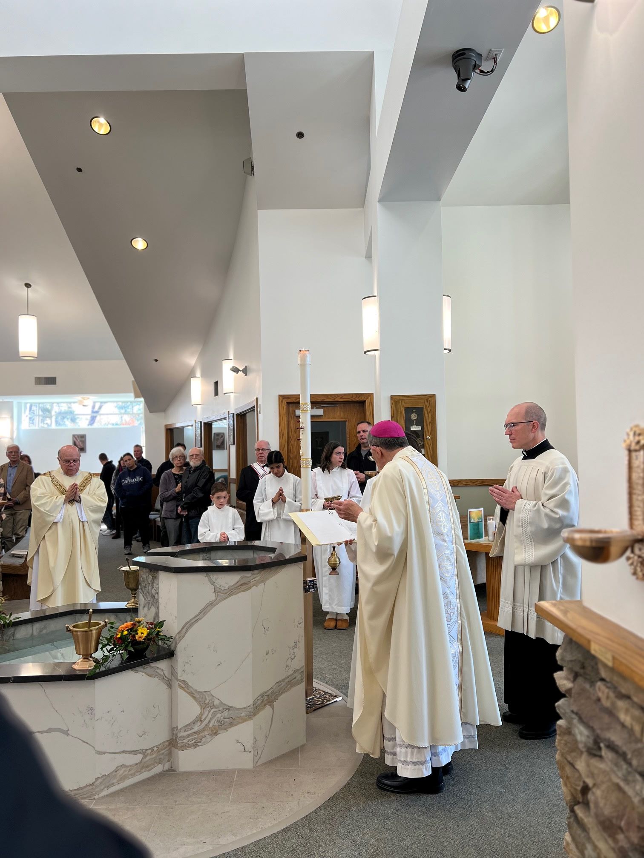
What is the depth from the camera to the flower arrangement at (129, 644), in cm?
304.5
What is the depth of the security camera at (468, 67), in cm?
325.8
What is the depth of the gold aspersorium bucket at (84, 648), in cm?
291.2
